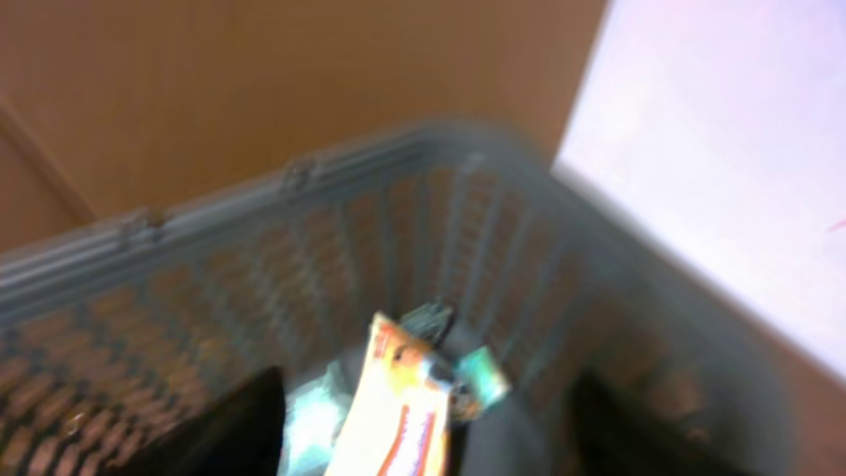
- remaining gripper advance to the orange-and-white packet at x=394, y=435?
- Approximately 0.191 meters.
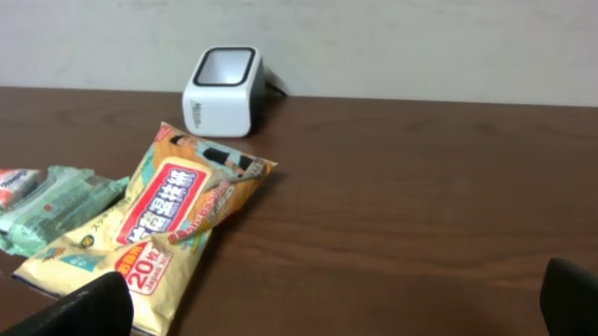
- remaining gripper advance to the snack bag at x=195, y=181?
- Approximately 0.230 meters.
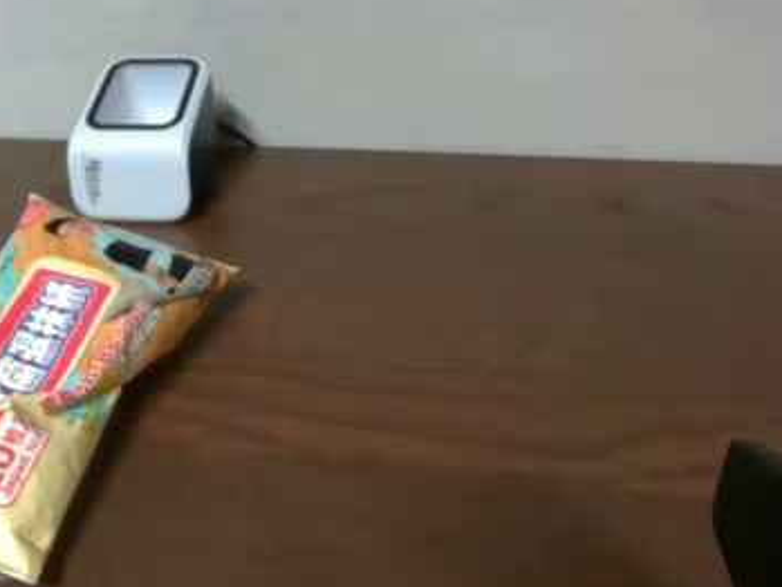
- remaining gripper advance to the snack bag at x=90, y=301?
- Approximately 0.230 meters.
